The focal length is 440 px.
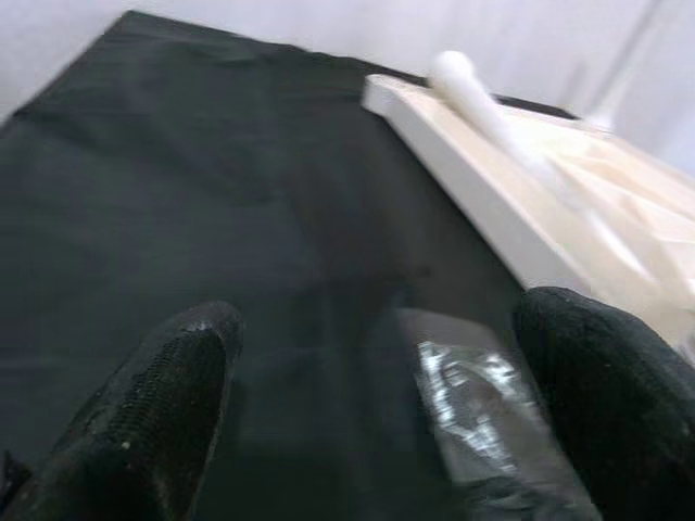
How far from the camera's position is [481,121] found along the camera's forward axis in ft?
1.401

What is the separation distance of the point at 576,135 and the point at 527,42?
320 mm

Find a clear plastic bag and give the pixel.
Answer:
(478, 402)

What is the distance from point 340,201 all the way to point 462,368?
15.2 cm

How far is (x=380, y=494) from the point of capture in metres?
0.148

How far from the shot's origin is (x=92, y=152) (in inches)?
10.55

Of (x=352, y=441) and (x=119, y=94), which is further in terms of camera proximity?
(x=119, y=94)

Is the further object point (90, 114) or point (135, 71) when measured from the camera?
point (135, 71)

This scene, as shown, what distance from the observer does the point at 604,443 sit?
0.072 m

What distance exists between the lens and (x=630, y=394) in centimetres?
6.6

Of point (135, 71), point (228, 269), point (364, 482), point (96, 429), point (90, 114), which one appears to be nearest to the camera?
point (96, 429)

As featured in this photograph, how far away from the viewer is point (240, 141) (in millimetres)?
339

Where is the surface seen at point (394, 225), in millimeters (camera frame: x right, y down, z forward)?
(30, -23, 305)

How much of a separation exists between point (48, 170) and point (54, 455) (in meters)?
0.235

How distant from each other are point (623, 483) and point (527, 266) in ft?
0.740

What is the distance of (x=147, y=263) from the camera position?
20.7cm

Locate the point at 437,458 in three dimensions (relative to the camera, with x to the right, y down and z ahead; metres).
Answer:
(0.032, 0.075, 0.164)

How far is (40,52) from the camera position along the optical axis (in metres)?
0.614
